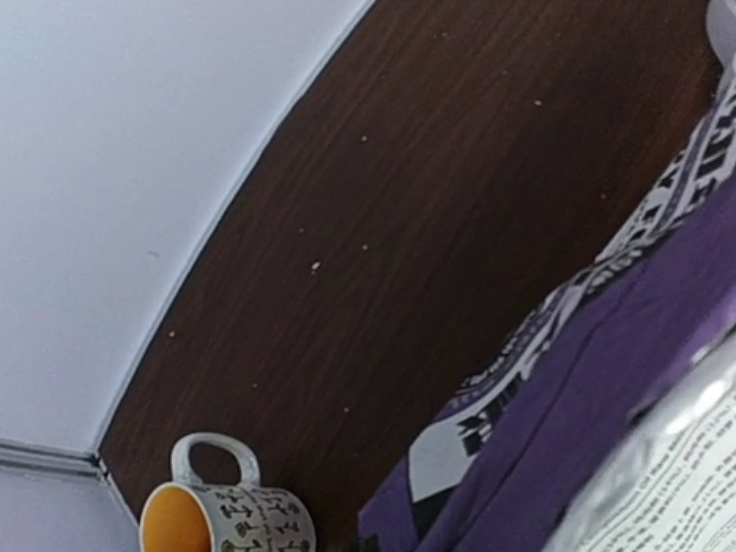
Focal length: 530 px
From this vantage point, how far off is pixel (468, 294)?

around 0.406 m

From this vantage point, how far off is pixel (57, 237)?

around 0.516 m

From this vantage point, how far off is pixel (549, 210)?

around 0.392 m

